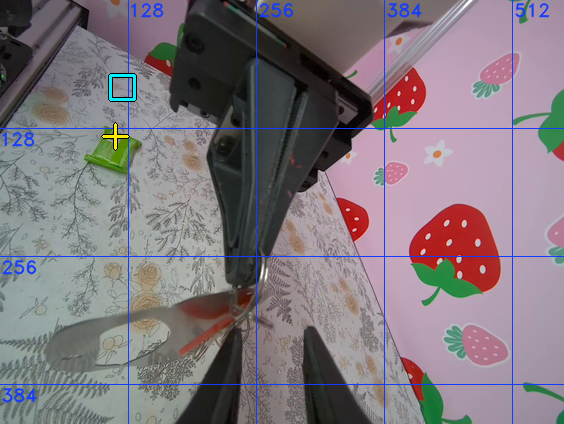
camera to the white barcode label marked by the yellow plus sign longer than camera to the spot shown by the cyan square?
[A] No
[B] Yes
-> [A] No
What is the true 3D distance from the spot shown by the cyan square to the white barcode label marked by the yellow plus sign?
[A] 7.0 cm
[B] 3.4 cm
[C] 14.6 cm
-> [C] 14.6 cm
